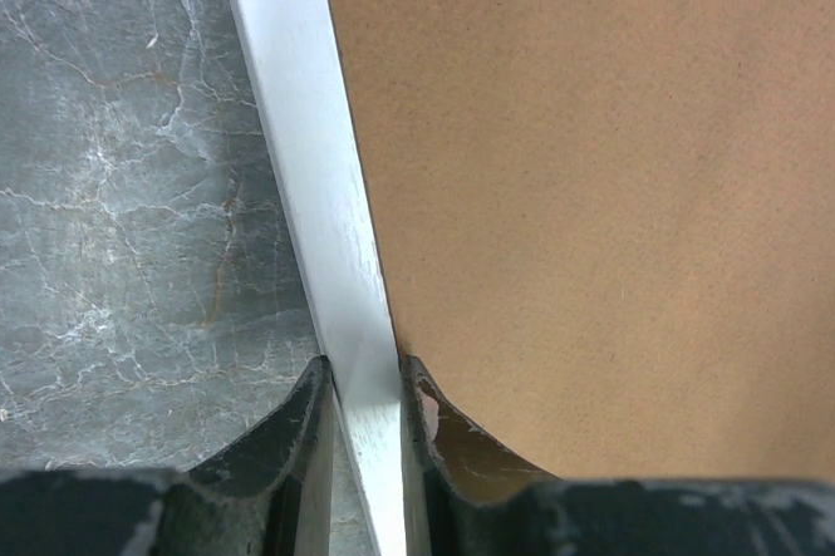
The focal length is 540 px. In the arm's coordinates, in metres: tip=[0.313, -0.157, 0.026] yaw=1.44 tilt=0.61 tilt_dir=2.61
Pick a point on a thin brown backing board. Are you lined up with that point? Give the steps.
Thin brown backing board: at (630, 157)
Going straight down, the gripper lands at: (352, 343)
Error right in the image ~ 0.075 m
Error up in the image ~ 0.055 m
Image right, in the arm's axes = (cos(yaw), sin(yaw)) = (cos(1.44), sin(1.44)) = (0.130, 0.991)
Image up, in the arm's axes = (-sin(yaw), cos(yaw)) = (-0.991, 0.130)
Move = error right * image right + error up * image up = 0.075 * (0.130, 0.991) + 0.055 * (-0.991, 0.130) = (-0.045, 0.081) m
Target = tip + move = (0.313, -0.157) + (-0.045, 0.081) = (0.268, -0.076) m
Length of the move = sqrt((-0.045)**2 + 0.081**2) = 0.093 m
Lined up (within 0.02 m)? 0.093 >= 0.02, so no
